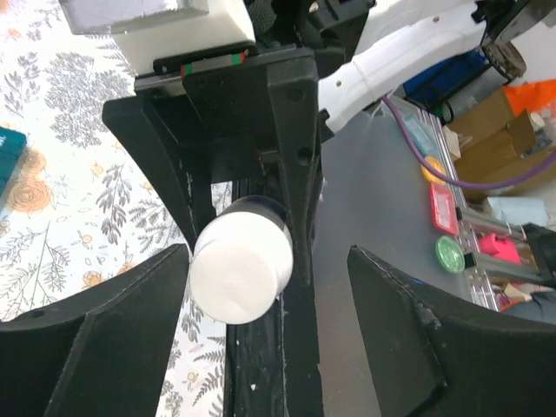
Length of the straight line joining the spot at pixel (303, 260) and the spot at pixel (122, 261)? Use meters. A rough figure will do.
0.26 meters.
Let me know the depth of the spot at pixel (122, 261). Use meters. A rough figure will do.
0.38 meters.
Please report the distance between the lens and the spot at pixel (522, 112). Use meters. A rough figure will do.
1.85 meters.
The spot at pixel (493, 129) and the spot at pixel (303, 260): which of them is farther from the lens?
The spot at pixel (493, 129).
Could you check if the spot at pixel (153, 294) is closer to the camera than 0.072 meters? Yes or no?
No.
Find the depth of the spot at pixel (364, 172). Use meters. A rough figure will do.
0.67 meters.
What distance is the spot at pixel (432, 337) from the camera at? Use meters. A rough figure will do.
0.07 meters.
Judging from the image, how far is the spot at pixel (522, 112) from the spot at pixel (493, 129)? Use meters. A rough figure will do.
0.17 meters.
